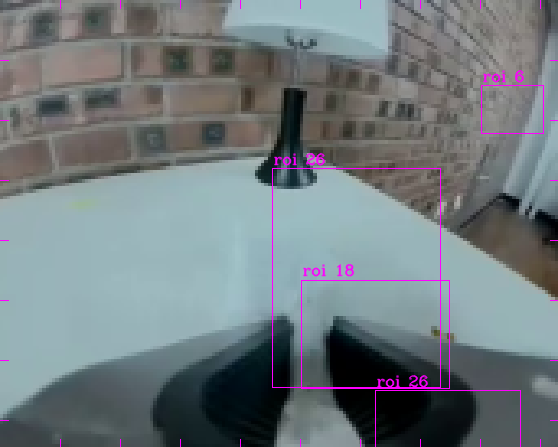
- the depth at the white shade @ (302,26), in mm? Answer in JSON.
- {"result_mm": 176}
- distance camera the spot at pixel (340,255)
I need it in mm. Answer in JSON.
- {"result_mm": 227}
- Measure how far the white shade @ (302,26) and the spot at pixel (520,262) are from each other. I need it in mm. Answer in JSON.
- {"result_mm": 2104}
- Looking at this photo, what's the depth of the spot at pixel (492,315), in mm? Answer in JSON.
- {"result_mm": 161}
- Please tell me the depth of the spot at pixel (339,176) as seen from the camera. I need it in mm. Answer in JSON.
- {"result_mm": 396}
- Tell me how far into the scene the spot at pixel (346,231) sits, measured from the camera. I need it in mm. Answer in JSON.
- {"result_mm": 261}
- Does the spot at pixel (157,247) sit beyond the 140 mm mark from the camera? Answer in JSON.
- {"result": true}
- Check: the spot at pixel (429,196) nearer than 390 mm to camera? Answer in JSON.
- {"result": false}
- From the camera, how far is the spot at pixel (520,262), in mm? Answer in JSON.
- {"result_mm": 1254}
